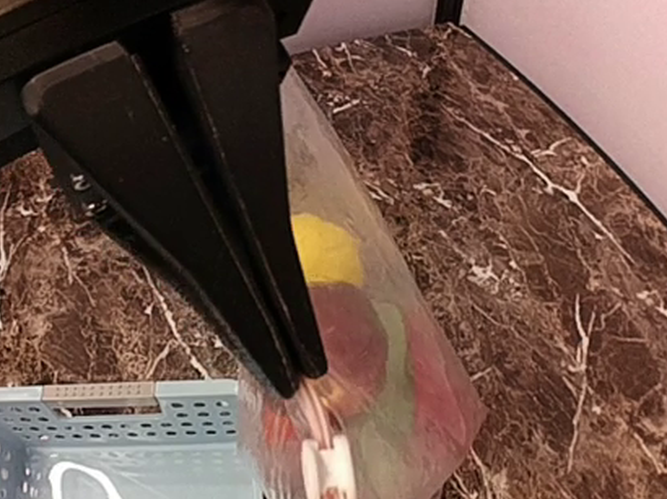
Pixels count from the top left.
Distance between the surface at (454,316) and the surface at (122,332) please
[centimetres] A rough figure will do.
28
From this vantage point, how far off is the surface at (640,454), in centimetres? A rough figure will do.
39
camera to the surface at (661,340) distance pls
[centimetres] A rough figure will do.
46
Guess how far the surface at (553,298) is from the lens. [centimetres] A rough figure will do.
49
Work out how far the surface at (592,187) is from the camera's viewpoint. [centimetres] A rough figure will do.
58
